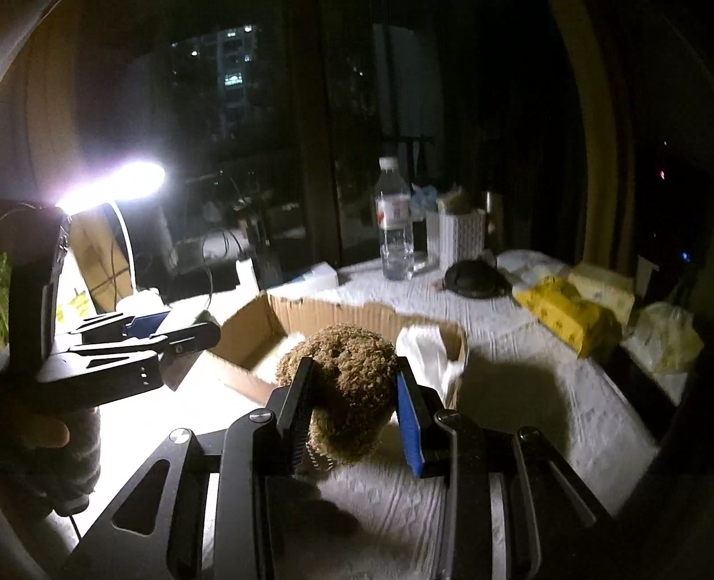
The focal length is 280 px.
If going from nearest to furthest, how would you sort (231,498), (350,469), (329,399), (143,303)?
(231,498), (329,399), (350,469), (143,303)

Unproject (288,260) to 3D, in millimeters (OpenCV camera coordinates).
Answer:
(-150, -70, 609)

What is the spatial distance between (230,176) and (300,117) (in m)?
0.191

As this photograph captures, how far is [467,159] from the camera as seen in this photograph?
1.997ft

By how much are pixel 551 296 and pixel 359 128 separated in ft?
1.607

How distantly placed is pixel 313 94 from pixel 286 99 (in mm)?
64

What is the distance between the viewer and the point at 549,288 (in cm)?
31.9

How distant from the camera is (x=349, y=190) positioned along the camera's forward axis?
56.8 cm

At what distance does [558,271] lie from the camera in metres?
0.375

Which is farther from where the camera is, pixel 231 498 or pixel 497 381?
pixel 497 381

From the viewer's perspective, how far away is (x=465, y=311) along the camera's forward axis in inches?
15.55

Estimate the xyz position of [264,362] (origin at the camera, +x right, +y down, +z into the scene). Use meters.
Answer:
(-0.112, 0.090, 0.323)

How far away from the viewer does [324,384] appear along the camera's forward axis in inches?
4.47

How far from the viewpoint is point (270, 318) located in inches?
14.41

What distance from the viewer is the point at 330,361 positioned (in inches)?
4.72

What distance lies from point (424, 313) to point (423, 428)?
1.123 feet

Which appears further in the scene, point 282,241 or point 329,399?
point 282,241

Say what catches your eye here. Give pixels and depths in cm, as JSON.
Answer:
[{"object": "brown plush toy", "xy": [343, 383], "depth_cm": 11.1}]
